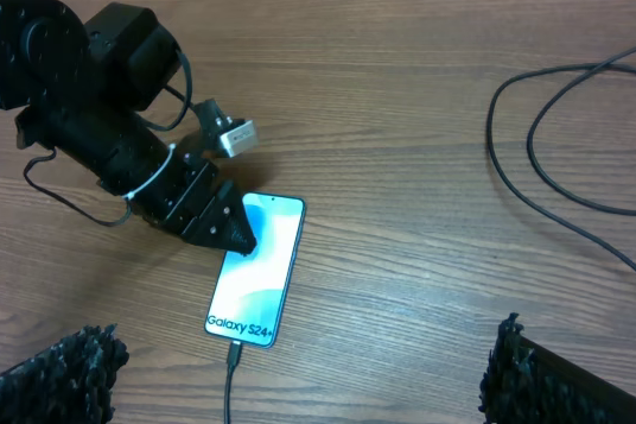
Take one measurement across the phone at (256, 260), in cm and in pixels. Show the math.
Physical span ≈ 15.5 cm
Opposite edges: (238, 340), (272, 195)
Apparent span = √((272 - 238)² + (340 - 195)²) = 149 px
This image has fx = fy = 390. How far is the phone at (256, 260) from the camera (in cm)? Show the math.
Distance = focal length · physical span / apparent span = 390 · 15.5 / 149 = 40.6 cm
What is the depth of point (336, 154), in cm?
44.6
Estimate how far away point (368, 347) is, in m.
0.36
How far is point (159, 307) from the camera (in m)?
0.41
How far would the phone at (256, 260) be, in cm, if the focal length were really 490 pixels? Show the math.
Distance = focal length · physical span / apparent span = 490 · 15.5 / 149 = 51.0 cm
